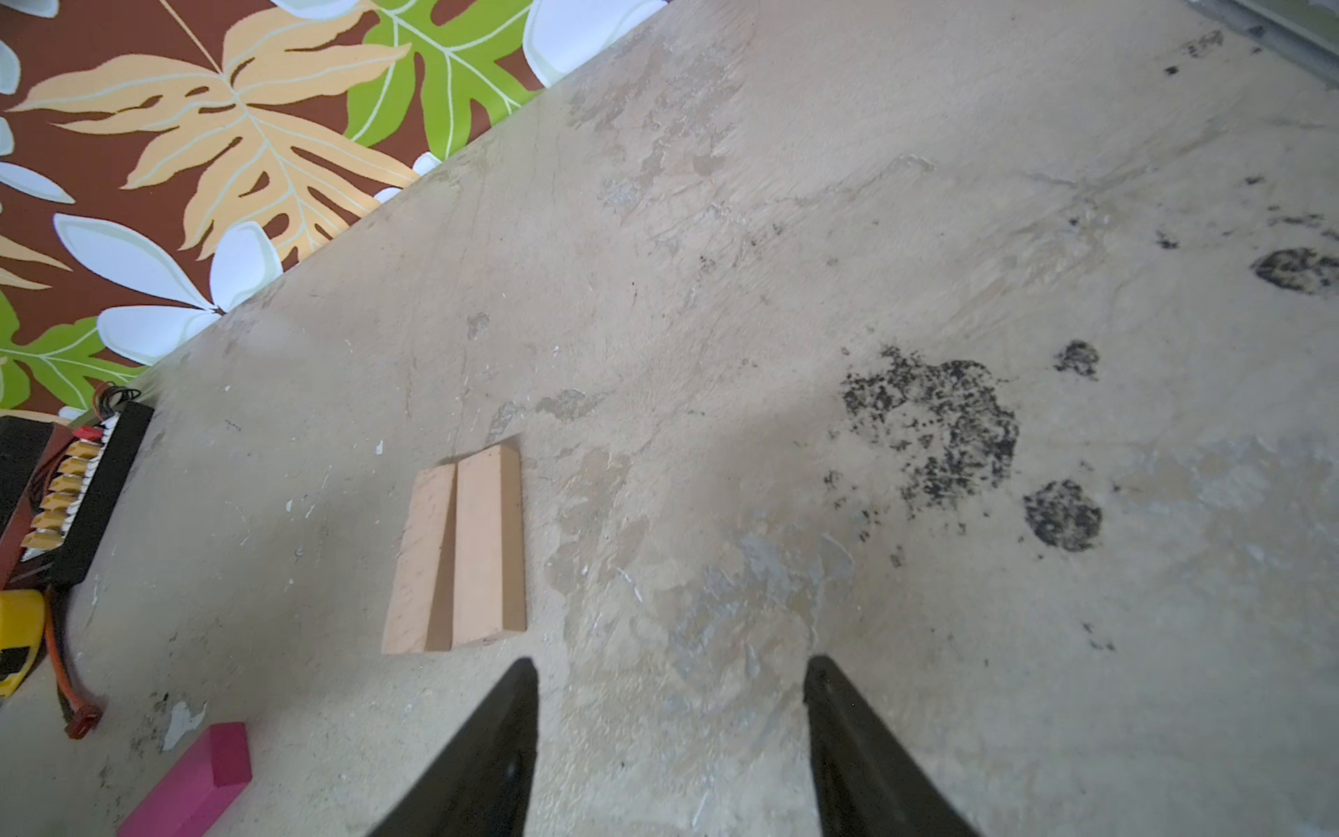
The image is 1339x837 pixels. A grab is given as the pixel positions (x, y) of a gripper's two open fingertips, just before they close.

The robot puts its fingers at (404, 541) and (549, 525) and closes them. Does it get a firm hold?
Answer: Yes

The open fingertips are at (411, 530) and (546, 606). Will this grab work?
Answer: Yes

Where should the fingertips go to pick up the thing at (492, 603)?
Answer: [[515, 656], [517, 440]]

